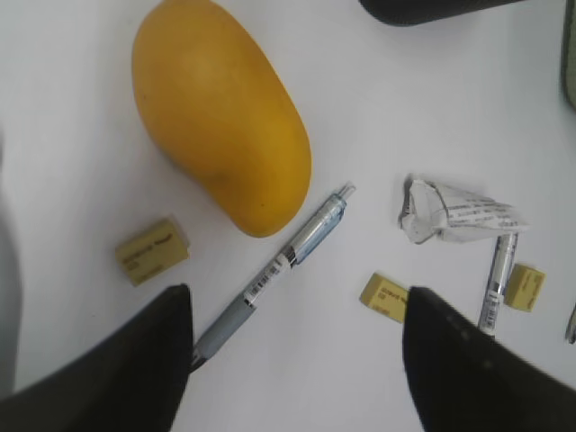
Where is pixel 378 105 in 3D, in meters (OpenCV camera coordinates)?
(0.056, -0.059, 0.277)

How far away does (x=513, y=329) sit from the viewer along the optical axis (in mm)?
367

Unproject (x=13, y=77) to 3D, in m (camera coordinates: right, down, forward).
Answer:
(-0.127, -0.057, 0.206)

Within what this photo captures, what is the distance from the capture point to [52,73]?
0.211 meters

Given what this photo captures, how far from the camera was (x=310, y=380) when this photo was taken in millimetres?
304

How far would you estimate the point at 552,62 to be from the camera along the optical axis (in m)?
0.319

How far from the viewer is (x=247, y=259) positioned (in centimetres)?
26.8

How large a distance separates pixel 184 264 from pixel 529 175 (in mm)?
259

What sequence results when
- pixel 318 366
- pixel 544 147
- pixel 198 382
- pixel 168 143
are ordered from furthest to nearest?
pixel 544 147 → pixel 318 366 → pixel 198 382 → pixel 168 143

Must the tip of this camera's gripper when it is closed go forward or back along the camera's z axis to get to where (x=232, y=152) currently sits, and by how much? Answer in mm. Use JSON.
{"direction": "forward", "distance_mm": 81}

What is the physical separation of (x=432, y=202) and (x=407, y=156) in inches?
1.42

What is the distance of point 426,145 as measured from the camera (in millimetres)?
296

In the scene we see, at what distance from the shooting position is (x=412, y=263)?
0.313 metres

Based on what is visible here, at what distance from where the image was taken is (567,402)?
0.225 ft

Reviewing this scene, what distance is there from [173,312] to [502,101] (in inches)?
11.35

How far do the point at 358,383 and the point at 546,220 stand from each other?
0.194 metres

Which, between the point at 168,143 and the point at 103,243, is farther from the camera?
the point at 103,243

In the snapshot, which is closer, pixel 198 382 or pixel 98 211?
pixel 98 211

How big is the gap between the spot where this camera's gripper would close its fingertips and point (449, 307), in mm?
40

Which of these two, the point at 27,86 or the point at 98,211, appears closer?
the point at 27,86

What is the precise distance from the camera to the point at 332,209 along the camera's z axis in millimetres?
271

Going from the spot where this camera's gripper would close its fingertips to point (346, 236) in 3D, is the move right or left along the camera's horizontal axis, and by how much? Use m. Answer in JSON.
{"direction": "right", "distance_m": 0.036}

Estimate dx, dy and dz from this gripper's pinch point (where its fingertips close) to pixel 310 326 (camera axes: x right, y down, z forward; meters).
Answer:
(0.012, 0.048, 0.175)

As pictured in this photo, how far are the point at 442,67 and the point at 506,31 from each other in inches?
2.15

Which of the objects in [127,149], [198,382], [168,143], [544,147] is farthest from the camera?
[544,147]

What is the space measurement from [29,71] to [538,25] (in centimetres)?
31.5

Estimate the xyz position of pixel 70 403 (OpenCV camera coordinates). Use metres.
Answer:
(-0.033, 0.031, 0.067)
